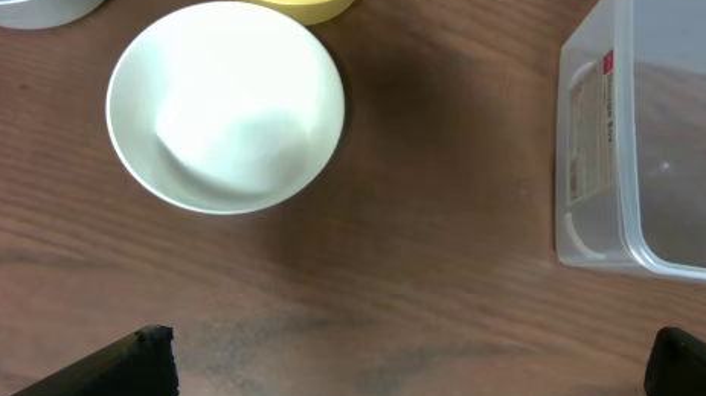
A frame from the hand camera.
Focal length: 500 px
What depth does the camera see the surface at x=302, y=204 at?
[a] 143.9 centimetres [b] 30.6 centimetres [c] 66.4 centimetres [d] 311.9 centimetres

b

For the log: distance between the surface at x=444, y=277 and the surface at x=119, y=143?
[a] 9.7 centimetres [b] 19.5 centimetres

b

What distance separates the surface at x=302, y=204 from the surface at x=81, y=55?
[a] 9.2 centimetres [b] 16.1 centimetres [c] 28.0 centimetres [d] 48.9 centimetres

b

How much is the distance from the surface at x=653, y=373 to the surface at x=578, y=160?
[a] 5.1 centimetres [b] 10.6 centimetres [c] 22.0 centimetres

c

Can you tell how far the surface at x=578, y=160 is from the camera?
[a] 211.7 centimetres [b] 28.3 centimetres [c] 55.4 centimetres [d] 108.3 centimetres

b

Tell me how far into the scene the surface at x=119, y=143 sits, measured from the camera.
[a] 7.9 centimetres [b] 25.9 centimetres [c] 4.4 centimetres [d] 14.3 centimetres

b

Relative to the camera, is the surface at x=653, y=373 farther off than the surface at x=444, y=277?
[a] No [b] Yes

a

